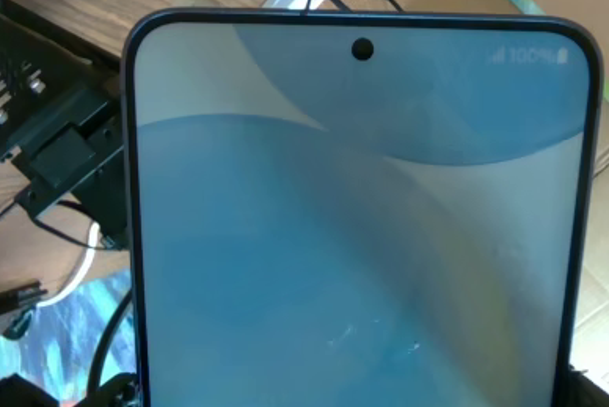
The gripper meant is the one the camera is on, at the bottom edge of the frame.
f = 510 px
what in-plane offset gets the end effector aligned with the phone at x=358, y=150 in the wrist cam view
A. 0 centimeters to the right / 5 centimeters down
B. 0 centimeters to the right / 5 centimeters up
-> B. 0 centimeters to the right / 5 centimeters up
